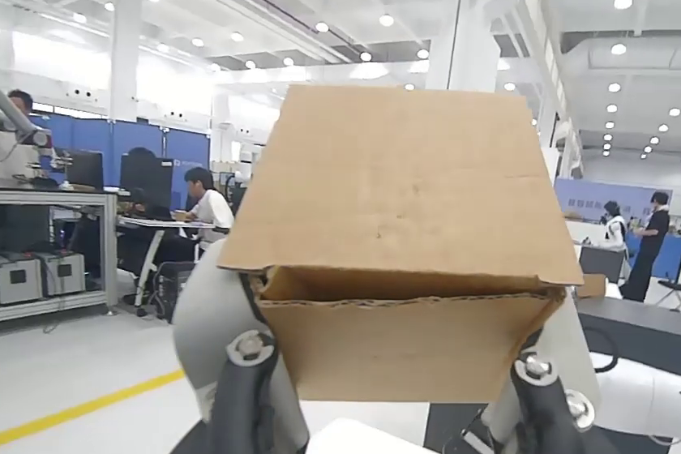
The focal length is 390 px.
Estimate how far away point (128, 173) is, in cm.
286.1
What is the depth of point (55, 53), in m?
4.827
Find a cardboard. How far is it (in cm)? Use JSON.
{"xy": [400, 229], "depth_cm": 9.4}
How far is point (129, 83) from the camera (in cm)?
447.9
